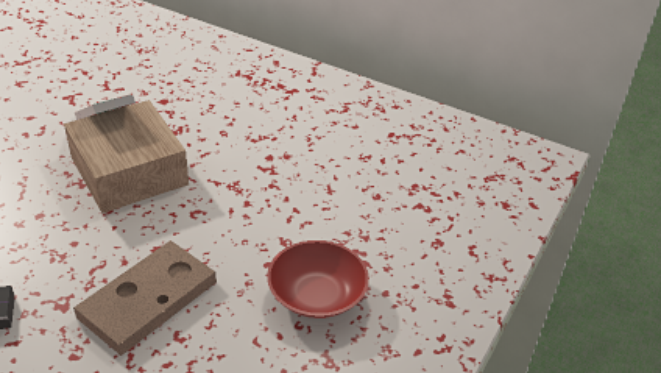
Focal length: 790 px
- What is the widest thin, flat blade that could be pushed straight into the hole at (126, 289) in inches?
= 0.7
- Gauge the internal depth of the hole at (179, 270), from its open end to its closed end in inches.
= 0.2
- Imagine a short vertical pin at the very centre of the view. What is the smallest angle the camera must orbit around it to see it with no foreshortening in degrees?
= 41
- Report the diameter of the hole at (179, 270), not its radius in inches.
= 0.9
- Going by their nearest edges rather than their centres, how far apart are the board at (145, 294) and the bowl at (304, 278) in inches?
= 2.0
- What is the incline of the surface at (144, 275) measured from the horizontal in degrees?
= 0
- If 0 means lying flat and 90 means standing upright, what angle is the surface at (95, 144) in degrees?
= 0
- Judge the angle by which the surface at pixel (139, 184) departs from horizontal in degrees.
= 90
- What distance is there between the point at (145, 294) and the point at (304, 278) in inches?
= 5.8
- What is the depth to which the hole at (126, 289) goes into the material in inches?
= 0.3
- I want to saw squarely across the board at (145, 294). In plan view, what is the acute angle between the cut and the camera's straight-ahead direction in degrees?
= 50
